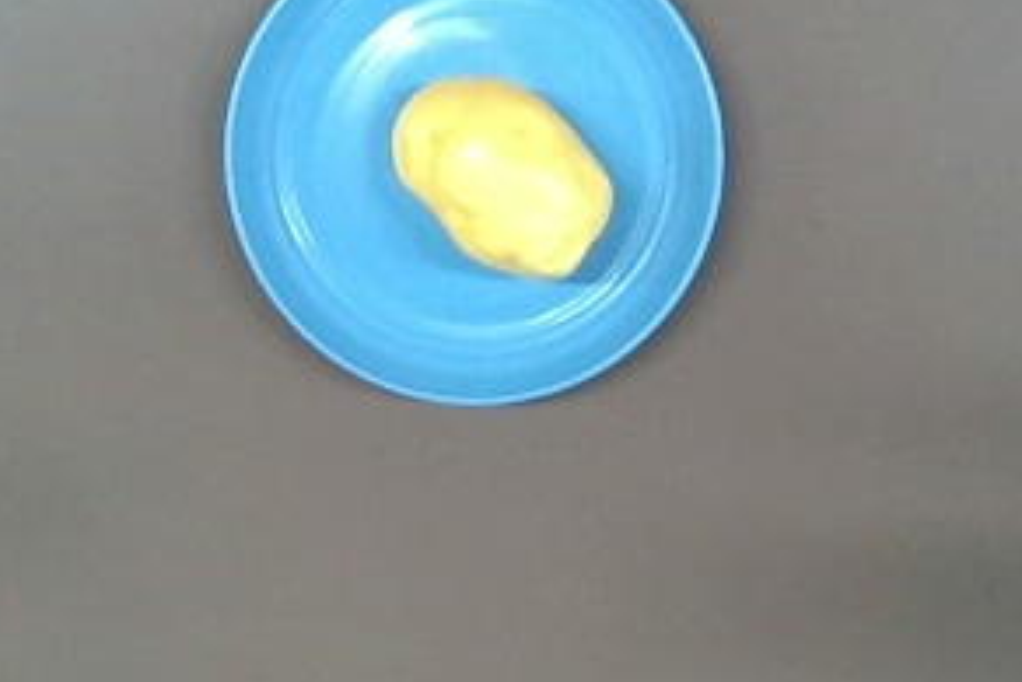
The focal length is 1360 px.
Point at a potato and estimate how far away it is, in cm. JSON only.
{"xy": [502, 176], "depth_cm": 51.5}
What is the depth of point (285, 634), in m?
0.592
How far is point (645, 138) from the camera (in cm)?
54.5
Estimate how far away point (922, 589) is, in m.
0.579
